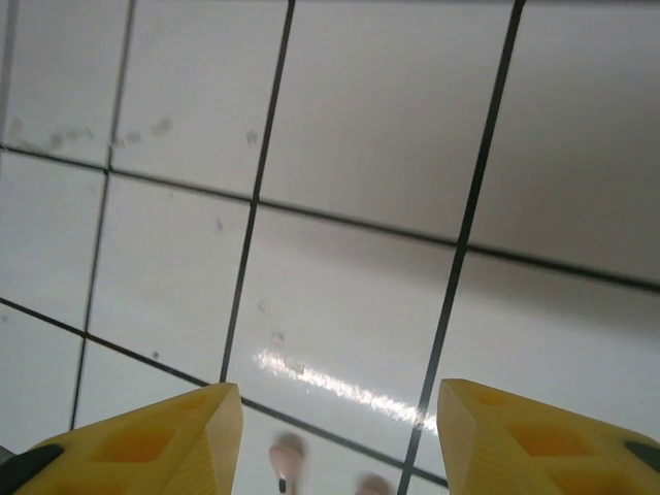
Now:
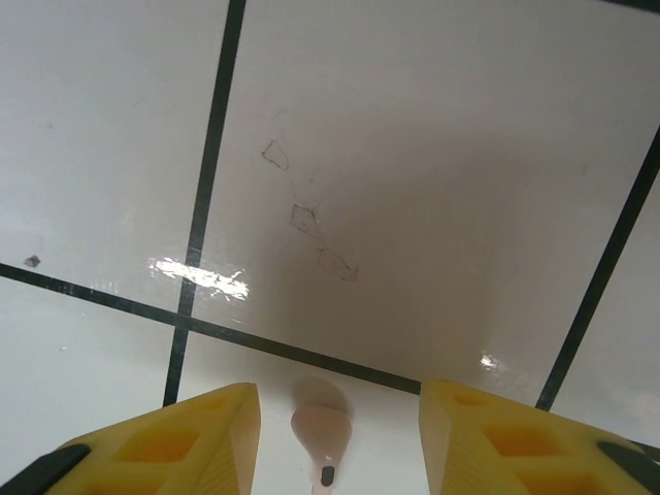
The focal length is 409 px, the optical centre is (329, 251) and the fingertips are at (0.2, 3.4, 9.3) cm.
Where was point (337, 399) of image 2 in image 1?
[295, 441]
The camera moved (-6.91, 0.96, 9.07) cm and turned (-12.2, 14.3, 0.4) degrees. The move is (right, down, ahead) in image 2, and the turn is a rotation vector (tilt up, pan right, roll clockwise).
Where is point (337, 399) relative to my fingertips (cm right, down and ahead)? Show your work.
Match in image 1: (295, 441)
Lens distortion: small
With the camera's turn undone = (295, 441) rotated by (12.2, -14.3, -0.4) degrees = (195, 350)
Parallax in x = 195 - 337 = -142 px
Pixels from centre = 195 - 329 = -134 px
Depth = (focal length * move right - pixels from centre * move ahead) / parallax = (409 * (-6.91) - (-134) * 9.07) / (-142) = (-2826.19 - (-1215.38)) / (-142) = -1610.81 / (-142) = 11.3 cm
Right of the camera = (x - centre x) * depth / focal length = (337 - 329) * 11.3 / 409 = 0.2 cm
Down from the camera = (y - centre y) * depth / focal length = (399 - 251) * 11.3 / 409 = 4.1 cm
Offset = (right, down, depth) - fingertips = (0.2, 4.1, 11.3) - (0.2, 3.4, 9.3) = (0.0, 0.7, 2.0) cm
Between the fingers? maybe
